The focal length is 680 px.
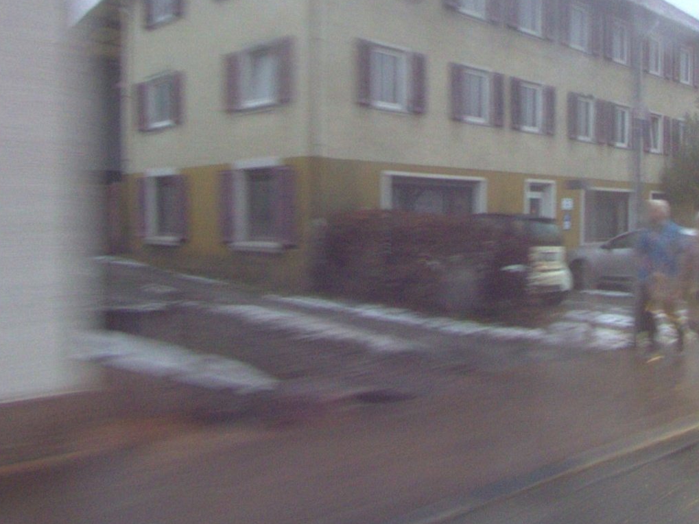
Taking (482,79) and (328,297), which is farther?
(482,79)

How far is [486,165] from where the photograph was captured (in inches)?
616

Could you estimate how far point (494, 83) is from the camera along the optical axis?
1570 centimetres

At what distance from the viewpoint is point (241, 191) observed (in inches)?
553

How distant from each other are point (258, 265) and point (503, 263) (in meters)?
5.87

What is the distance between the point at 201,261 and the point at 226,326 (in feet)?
20.7

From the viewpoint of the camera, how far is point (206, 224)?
49.5 feet

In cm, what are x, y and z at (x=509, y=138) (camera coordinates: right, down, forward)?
(386, -287, 1619)

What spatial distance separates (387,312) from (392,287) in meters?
0.75

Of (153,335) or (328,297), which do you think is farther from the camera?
(328,297)

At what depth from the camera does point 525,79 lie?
16.7m

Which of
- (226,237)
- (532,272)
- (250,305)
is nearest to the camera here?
(532,272)

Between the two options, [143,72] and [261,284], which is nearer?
[261,284]

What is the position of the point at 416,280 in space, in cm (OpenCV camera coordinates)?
(107, 28, 1103)

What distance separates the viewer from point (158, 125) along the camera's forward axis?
16759 mm

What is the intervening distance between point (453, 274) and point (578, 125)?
1015 centimetres

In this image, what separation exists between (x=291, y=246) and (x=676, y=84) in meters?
16.0

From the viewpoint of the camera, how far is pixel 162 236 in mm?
16549

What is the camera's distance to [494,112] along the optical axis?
51.7 feet

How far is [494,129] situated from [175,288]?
8086 millimetres

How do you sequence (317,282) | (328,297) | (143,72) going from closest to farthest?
(328,297) < (317,282) < (143,72)

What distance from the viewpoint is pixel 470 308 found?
9.66 m

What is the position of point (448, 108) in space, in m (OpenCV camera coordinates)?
(2.16, -3.25, 14.72)
